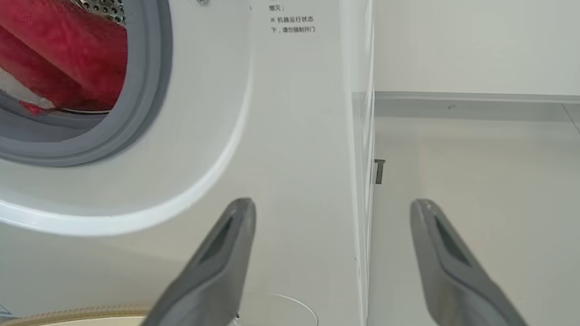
In this image, the depth of the point at x=330, y=252 is roughly thirty-seven centimetres.
Looking through the camera, the point at x=474, y=159 is about seventy-nine centimetres away.
The photo places the point at x=247, y=136 at a depth of thirty-one centimetres.
By my estimate, the point at x=490, y=214 is sixty-six centimetres from the camera.
In this image, the depth of the point at x=349, y=155 is roughly thirty centimetres.
The direct distance between the point at x=313, y=307 and the point at x=349, y=155 works out to twenty-one centimetres.
Along the camera's viewing axis, the point at x=44, y=50 is thirty-nine centimetres out.
